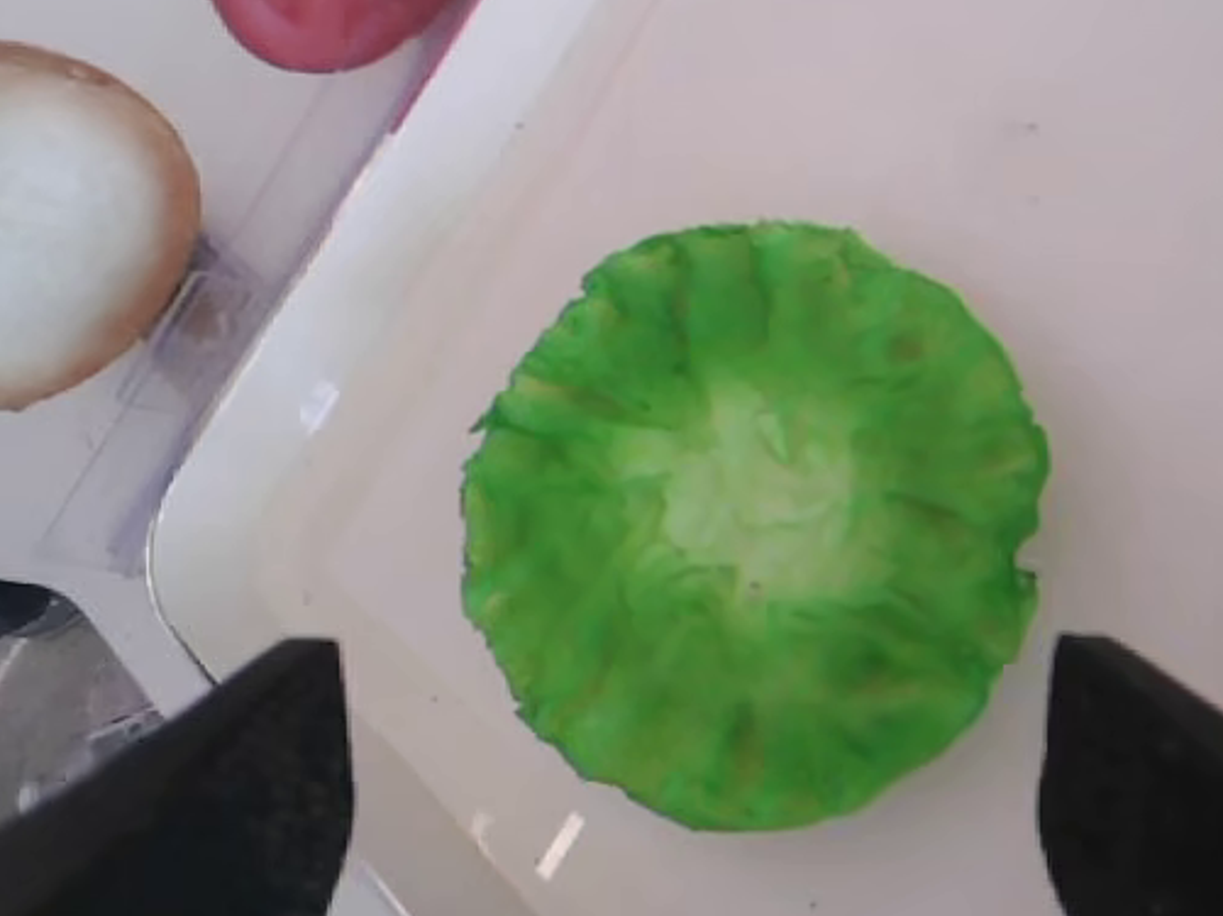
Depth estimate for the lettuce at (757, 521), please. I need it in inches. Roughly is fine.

Somewhere near 9 inches.

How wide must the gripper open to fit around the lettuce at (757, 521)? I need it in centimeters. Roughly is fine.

Probably around 12 centimeters.

